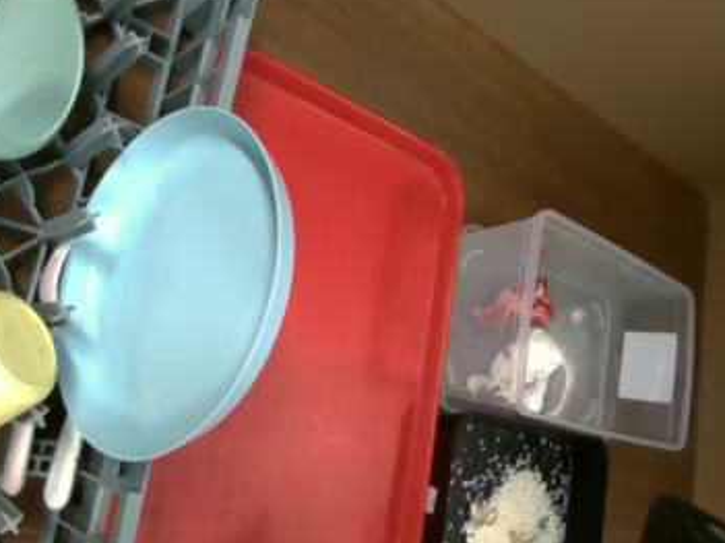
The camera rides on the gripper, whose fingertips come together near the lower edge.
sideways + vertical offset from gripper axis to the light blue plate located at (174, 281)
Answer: Left by 7.9 cm, then down by 8.3 cm
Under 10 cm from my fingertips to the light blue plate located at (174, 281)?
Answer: No
